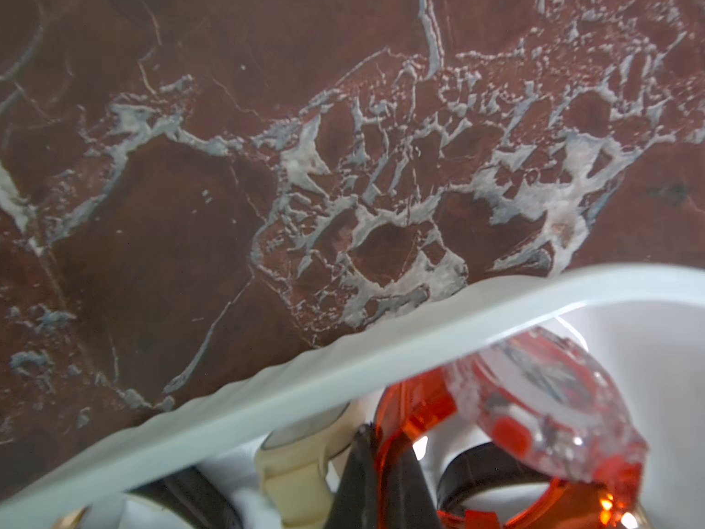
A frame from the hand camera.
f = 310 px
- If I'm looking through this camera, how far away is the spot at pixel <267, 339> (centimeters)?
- The spot at pixel <267, 339> appears at a camera distance of 12.8cm.
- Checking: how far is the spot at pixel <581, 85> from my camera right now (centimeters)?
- Looking through the camera, the spot at pixel <581, 85> is about 10.3cm away.
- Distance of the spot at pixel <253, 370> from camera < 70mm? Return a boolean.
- false
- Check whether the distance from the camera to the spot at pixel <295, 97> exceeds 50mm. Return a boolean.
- true
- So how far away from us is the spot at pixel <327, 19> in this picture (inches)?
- From where the picture was taken, the spot at pixel <327, 19> is about 4.4in away.
